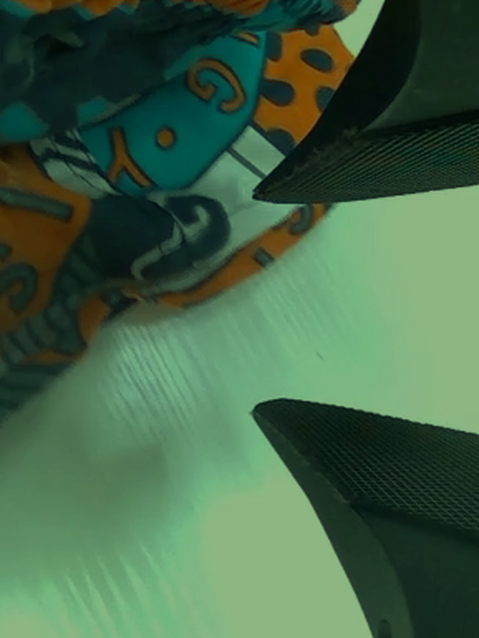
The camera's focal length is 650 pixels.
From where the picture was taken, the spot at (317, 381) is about 21 cm away.
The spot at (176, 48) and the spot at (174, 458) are 10 cm apart.
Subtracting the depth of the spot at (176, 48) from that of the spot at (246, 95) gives 5 cm.
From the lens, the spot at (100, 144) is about 17 cm away.
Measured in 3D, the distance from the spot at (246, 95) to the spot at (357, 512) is 14 cm.
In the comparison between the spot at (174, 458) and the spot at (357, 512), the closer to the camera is the spot at (357, 512).
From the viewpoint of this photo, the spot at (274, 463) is 19 cm away.
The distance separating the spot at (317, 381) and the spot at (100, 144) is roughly 10 cm.
